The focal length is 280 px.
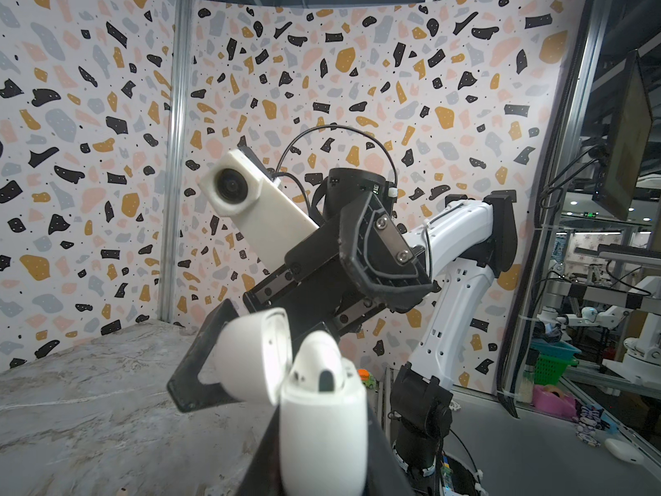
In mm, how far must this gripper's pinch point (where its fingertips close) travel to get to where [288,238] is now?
128

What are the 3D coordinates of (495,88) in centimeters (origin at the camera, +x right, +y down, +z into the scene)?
(40.0, -36.1, 71.0)

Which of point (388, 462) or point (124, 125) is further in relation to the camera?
point (124, 125)

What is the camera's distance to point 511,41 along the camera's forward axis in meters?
0.697

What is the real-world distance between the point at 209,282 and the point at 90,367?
37.0cm

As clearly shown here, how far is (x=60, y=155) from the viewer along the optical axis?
0.583 metres

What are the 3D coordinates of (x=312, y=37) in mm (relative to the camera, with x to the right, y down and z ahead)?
(-55, -555, 815)

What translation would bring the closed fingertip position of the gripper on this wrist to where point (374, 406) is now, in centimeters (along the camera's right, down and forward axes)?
(10.2, 27.6, 51.6)

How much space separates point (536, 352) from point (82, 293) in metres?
1.161

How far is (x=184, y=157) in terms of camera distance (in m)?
0.880

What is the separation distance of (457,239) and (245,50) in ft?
2.693

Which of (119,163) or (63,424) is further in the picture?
(119,163)

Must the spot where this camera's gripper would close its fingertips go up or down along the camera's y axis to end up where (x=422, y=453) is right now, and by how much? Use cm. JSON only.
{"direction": "down", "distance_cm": 24.4}

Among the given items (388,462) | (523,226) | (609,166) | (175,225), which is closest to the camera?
(388,462)

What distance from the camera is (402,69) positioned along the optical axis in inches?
30.21

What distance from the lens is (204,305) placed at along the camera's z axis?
898 millimetres

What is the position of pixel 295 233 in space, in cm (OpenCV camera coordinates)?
(-2.6, -0.9, 20.0)

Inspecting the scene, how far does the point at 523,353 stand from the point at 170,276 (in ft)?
3.391

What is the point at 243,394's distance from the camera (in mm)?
75

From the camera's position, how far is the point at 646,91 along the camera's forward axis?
566 millimetres

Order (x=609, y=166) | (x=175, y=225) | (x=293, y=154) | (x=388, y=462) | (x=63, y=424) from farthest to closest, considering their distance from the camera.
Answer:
(x=175, y=225) > (x=293, y=154) > (x=609, y=166) > (x=63, y=424) > (x=388, y=462)

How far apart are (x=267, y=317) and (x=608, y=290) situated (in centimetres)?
84.4

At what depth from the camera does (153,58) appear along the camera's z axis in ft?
2.510

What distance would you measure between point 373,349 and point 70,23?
98.9cm

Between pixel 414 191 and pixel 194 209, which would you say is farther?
pixel 194 209

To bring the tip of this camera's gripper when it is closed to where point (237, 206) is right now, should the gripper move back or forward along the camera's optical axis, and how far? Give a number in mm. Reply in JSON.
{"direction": "forward", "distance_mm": 89}

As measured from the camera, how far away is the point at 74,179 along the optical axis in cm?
61.5
